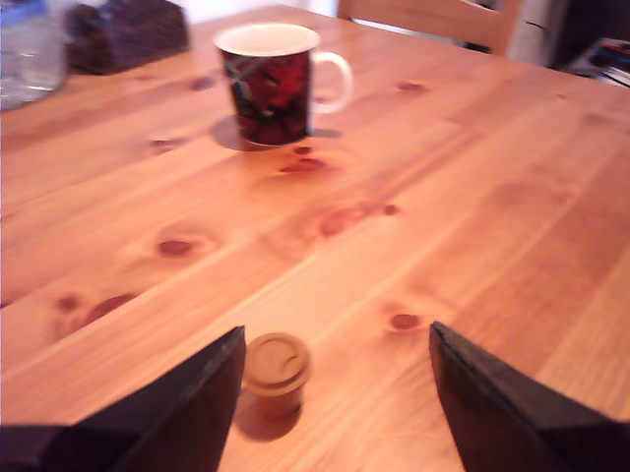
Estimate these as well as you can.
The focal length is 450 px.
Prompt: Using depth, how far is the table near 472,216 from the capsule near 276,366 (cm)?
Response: 19.0

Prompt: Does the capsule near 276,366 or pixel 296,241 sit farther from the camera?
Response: pixel 296,241

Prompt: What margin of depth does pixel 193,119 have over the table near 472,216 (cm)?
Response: 12.5

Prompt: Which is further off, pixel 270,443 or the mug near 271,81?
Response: mug near 271,81

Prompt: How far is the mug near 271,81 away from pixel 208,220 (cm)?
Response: 12.4

